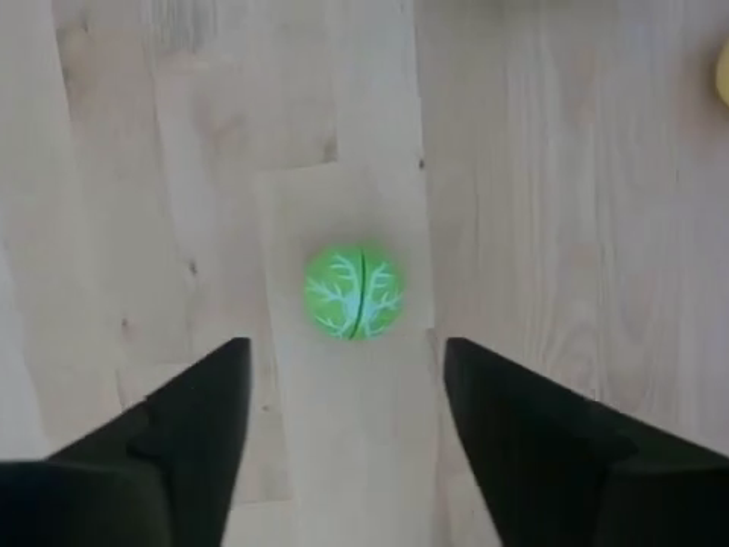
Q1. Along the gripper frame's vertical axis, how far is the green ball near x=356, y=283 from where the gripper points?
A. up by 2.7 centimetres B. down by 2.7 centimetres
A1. B

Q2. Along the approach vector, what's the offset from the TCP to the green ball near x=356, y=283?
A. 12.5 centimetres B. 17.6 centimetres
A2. A

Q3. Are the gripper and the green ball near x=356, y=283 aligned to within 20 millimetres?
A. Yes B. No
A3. B

